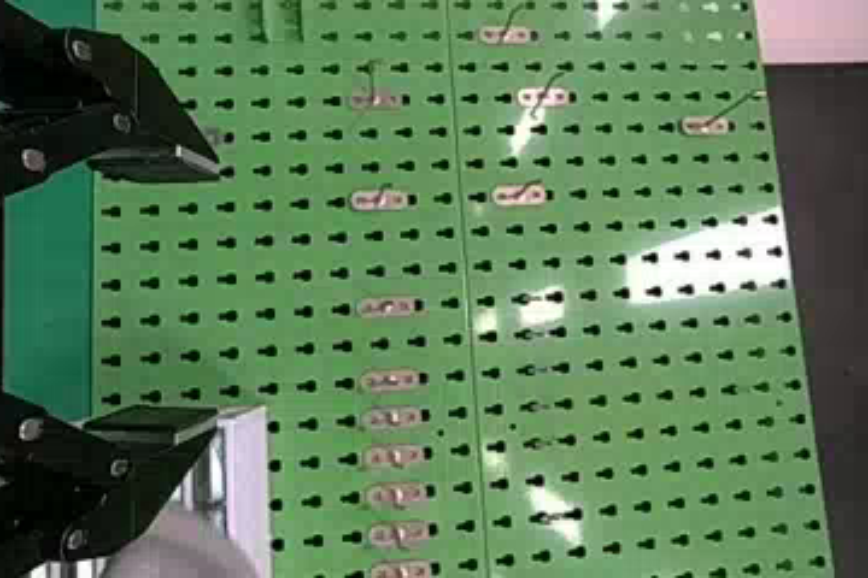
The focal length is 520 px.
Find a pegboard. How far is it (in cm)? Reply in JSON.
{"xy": [596, 335], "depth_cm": 73.3}
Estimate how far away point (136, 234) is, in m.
0.69
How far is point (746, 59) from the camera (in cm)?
81.1
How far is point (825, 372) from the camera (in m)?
0.83
